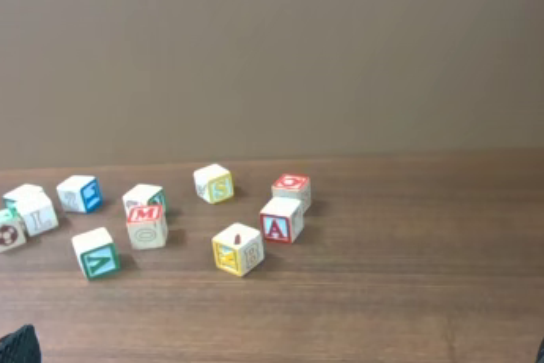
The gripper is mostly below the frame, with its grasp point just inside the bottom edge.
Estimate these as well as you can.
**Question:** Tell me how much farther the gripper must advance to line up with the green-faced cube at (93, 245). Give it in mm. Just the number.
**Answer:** 296

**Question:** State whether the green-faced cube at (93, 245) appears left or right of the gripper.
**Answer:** left

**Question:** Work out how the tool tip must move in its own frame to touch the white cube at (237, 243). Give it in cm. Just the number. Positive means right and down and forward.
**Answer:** -4.2, 15.6, 28.5

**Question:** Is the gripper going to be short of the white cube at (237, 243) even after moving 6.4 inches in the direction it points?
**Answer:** yes

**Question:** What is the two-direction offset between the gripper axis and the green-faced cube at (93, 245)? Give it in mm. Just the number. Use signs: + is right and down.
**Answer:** -166, 165

